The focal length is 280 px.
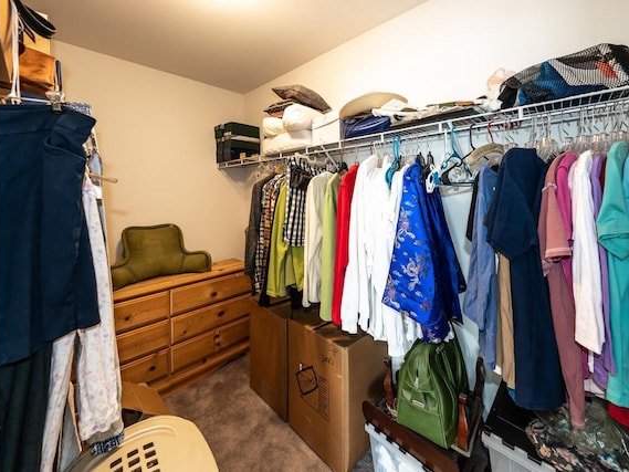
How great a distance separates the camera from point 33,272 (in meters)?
0.63

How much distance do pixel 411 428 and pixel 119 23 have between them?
281 cm

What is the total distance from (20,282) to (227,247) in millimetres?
2457

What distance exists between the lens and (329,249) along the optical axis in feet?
4.43

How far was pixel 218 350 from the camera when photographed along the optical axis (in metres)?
2.45

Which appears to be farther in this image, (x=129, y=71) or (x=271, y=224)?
(x=129, y=71)

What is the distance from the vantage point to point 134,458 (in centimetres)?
92

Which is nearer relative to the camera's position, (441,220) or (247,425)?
(441,220)

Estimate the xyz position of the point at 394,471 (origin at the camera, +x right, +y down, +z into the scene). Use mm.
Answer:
(376, 1100, 1284)

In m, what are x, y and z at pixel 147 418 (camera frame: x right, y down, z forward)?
(-0.65, 0.71, 1.13)

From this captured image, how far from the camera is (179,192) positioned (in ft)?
8.70

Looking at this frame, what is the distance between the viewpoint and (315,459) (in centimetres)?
156

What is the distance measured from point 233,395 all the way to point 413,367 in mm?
1497

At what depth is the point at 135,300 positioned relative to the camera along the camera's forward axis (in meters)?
1.99

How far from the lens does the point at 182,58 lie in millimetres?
2253

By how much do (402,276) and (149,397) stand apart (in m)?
1.47

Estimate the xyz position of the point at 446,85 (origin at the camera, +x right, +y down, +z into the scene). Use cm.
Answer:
(73, -83, 151)

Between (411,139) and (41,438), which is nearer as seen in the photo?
(41,438)

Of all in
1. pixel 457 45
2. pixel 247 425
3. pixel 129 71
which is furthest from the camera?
pixel 129 71

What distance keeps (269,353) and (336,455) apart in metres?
0.72

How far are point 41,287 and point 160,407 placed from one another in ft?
3.65

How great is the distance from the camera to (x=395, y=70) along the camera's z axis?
1.71 metres

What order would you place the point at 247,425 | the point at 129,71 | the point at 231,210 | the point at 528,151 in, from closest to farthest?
the point at 528,151 → the point at 247,425 → the point at 129,71 → the point at 231,210
